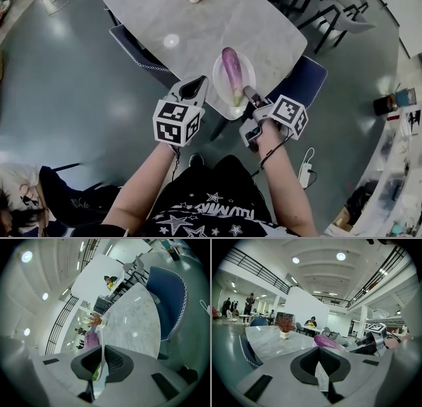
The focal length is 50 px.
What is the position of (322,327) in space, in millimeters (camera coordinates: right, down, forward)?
(356, 316, 3317)

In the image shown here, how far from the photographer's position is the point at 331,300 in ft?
16.262

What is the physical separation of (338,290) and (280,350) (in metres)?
7.942

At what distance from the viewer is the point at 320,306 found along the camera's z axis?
11.248 feet

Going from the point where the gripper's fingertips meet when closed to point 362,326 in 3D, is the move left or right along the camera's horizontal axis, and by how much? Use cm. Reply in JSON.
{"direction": "right", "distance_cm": 222.1}

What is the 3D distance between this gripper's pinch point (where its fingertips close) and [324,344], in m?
0.068

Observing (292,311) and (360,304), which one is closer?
(360,304)

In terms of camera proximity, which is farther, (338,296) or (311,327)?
(338,296)

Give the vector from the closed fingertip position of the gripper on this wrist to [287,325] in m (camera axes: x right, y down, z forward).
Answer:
(-0.326, -0.028, 0.365)

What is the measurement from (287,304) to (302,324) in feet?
7.995

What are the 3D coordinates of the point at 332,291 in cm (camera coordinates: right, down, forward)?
(227.3, -459.3, 642.9)

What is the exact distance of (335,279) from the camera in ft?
14.251

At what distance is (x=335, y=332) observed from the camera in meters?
5.508

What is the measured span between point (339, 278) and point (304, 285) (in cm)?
449.8

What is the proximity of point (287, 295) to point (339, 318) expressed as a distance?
19.761ft

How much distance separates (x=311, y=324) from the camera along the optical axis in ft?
5.200

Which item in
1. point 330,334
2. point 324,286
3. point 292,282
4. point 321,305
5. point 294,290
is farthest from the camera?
point 324,286

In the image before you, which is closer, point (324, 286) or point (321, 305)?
point (321, 305)

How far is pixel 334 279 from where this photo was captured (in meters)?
4.336

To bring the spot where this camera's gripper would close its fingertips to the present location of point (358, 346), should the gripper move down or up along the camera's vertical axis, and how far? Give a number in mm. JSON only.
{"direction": "down", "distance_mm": 26}

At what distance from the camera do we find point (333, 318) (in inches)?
220.72

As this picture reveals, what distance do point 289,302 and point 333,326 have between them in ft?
16.890

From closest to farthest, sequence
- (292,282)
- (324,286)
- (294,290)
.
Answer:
(294,290)
(292,282)
(324,286)

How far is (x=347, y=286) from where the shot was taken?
15.413 feet

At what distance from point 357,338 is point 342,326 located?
3.603 m

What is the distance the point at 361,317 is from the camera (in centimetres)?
208.9

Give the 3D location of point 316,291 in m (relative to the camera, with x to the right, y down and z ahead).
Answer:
(-0.100, -4.899, 7.039)
